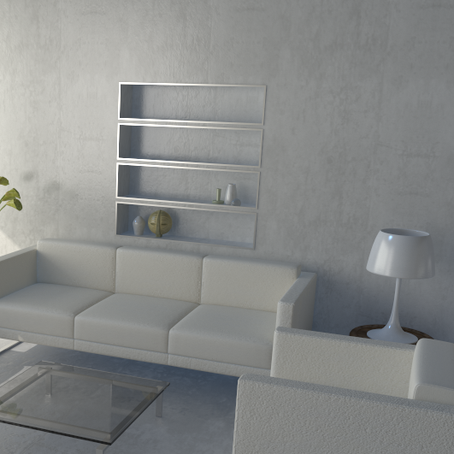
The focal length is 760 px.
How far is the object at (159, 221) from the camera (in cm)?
499.2
